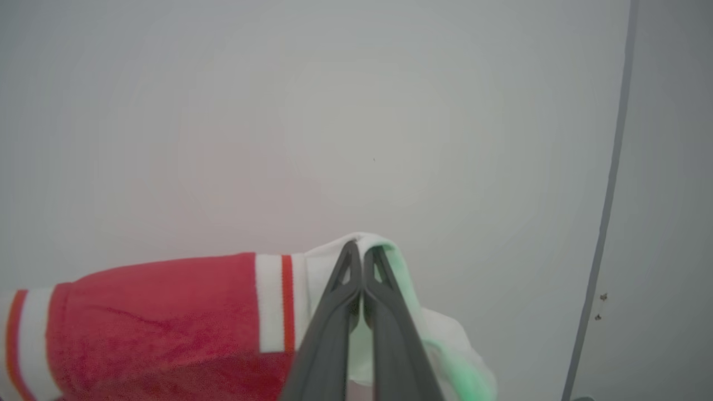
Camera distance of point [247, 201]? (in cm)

around 24.8 centimeters

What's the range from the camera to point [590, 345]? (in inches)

around 15.7 inches

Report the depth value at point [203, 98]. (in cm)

around 23.0 centimeters

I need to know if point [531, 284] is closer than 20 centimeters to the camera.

no

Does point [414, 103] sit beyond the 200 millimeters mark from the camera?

yes

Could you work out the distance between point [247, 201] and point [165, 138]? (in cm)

around 8.5 centimeters

